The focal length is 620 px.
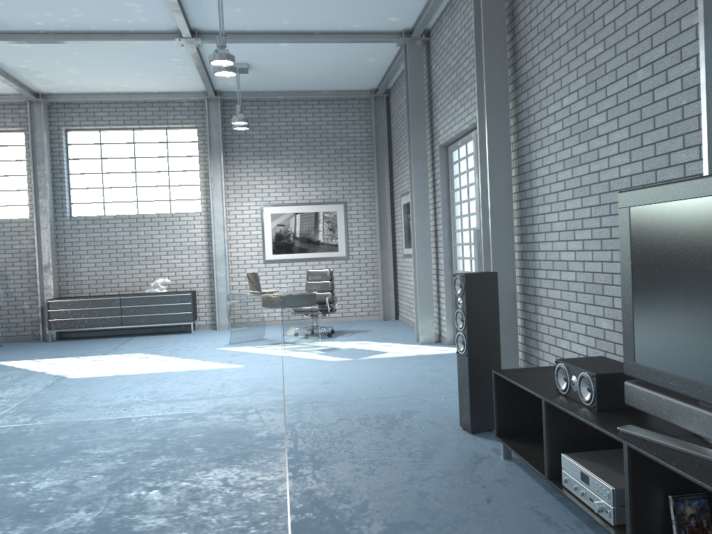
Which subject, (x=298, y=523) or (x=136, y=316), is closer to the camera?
(x=298, y=523)

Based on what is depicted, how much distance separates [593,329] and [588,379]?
5.03 feet

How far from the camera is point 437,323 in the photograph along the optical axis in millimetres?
8137

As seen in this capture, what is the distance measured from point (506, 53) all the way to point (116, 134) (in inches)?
302

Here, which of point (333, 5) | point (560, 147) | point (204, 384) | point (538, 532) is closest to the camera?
point (538, 532)

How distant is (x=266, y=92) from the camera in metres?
10.4

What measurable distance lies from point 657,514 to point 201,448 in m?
2.72

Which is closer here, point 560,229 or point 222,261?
point 560,229

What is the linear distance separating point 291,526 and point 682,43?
9.81 feet

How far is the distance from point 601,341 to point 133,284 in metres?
8.38

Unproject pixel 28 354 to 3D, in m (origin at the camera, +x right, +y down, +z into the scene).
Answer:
(-4.52, 1.21, 8.50)

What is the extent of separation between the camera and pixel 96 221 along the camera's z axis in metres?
10.3

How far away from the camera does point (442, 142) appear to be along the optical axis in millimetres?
7489

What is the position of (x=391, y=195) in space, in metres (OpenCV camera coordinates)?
(0.63, -1.27, 10.92)

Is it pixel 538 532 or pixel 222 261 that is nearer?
pixel 538 532

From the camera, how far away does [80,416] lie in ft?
16.2

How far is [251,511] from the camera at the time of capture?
295 centimetres

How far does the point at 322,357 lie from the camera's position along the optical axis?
720 cm

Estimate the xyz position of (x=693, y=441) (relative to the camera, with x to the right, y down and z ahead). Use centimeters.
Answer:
(119, 62, 217)

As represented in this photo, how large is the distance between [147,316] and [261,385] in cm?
486

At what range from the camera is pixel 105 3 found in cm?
661

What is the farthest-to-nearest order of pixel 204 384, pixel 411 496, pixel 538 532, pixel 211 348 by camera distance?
pixel 211 348
pixel 204 384
pixel 411 496
pixel 538 532

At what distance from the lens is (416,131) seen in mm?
7822
